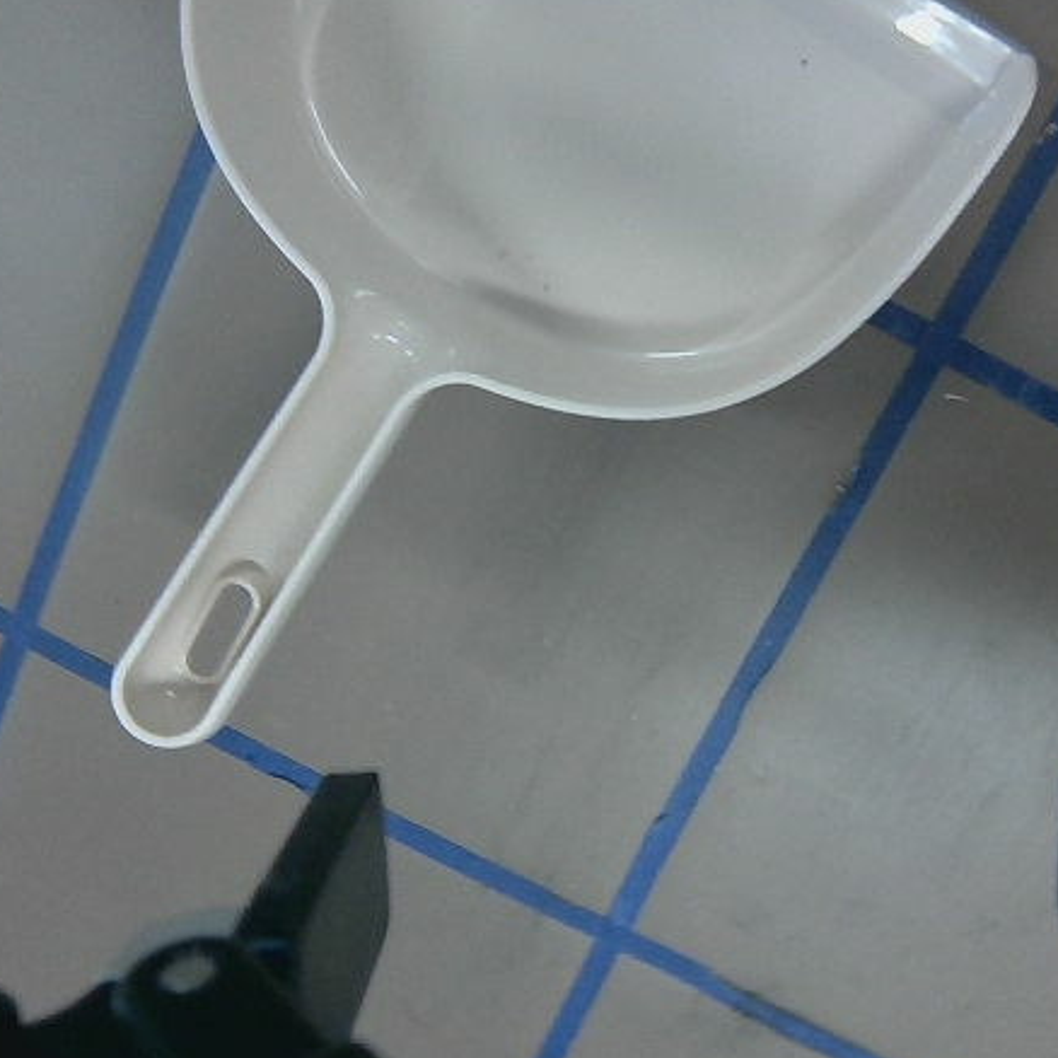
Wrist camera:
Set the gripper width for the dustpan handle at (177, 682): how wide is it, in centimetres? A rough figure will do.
3 centimetres

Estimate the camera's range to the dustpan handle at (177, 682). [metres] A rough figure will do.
0.31 metres

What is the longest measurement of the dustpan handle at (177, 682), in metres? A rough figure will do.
0.13 metres

